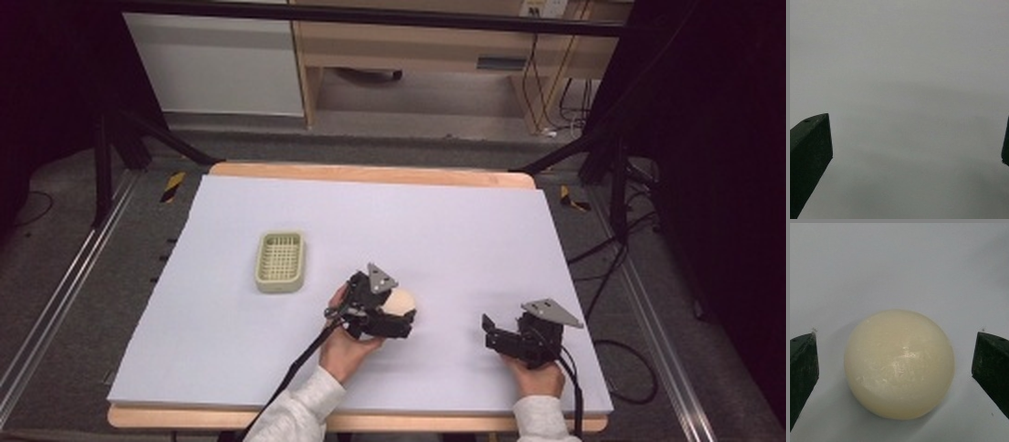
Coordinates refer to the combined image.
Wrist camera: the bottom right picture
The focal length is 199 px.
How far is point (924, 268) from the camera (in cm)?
19.7
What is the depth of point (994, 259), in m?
0.207
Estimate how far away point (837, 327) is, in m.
0.159
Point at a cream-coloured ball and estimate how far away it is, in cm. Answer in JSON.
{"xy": [899, 363], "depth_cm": 10.9}
